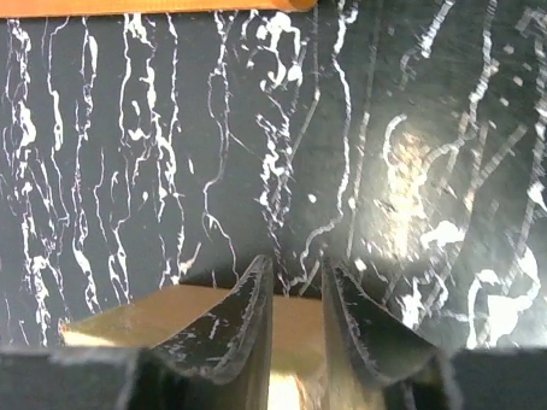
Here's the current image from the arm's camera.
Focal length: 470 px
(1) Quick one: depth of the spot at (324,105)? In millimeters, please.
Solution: The spot at (324,105) sits about 268 mm away.
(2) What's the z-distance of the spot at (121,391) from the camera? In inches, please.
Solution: Its depth is about 1.3 in.
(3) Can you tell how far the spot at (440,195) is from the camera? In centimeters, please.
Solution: It's roughly 23.7 cm from the lens.
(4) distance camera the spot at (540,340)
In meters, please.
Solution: Close to 0.219 m.
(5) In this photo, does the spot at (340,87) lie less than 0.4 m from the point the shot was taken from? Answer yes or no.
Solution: yes
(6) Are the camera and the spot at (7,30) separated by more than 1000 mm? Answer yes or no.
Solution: no
